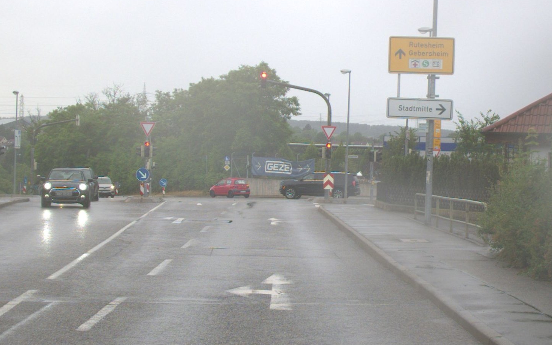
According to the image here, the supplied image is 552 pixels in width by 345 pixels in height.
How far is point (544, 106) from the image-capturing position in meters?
38.3

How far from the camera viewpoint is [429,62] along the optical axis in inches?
1245

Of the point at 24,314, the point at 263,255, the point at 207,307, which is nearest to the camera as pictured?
the point at 24,314

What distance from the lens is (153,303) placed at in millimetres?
13639

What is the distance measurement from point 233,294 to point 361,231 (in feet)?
44.6

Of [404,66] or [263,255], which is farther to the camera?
[404,66]

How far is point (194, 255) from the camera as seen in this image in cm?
2087

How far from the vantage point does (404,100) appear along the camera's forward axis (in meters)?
31.6

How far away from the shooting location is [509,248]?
20906 mm

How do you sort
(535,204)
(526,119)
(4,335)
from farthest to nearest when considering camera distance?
(526,119)
(535,204)
(4,335)

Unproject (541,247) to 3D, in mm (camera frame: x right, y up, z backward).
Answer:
(3375, -946, -16556)

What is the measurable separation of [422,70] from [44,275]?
645 inches

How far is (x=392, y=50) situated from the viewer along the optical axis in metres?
31.6

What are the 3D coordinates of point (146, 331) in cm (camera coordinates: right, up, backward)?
(-113, -138, -1134)

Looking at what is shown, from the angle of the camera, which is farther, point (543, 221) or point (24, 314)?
point (543, 221)

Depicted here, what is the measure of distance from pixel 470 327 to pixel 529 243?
610cm

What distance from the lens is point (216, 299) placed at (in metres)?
14.1

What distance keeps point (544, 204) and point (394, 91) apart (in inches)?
548

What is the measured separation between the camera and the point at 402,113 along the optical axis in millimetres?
31625

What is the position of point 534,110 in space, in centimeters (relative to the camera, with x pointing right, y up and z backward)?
(761, 182, -3836)

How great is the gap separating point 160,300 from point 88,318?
1792 millimetres

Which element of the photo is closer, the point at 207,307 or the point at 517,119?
the point at 207,307

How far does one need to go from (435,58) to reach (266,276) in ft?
50.9
